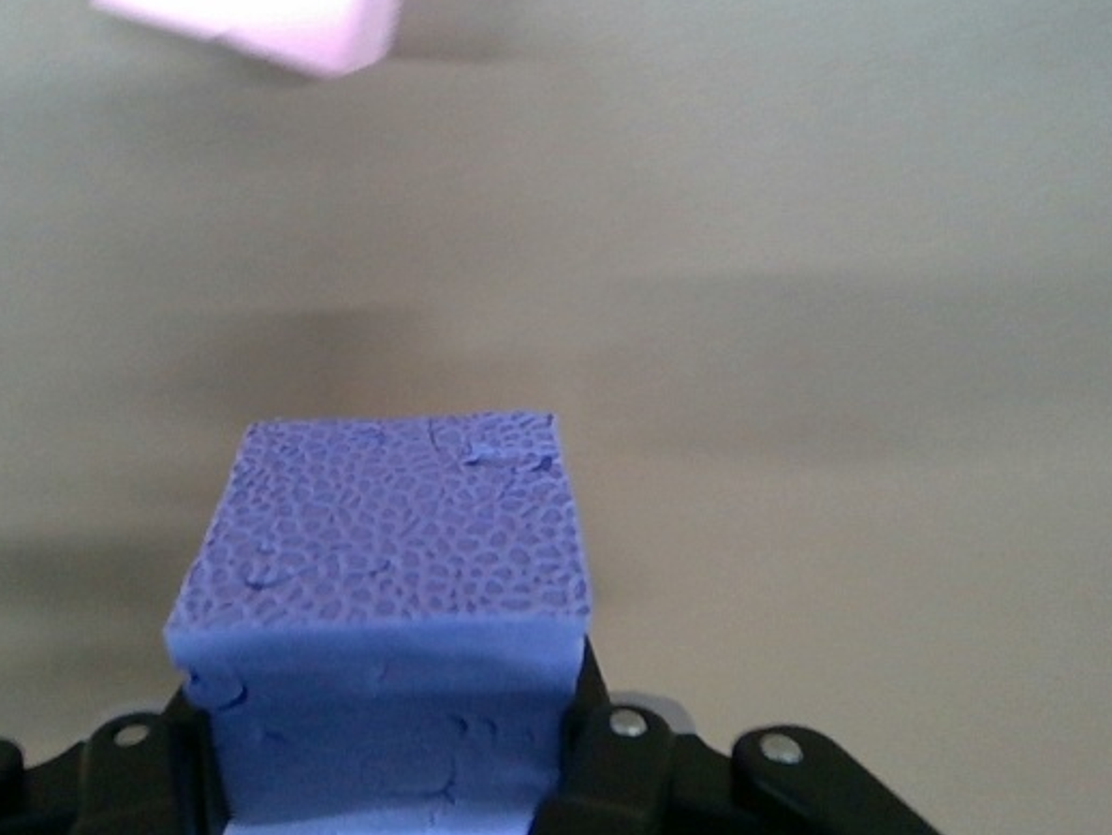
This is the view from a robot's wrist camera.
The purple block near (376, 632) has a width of 0.057 meters.
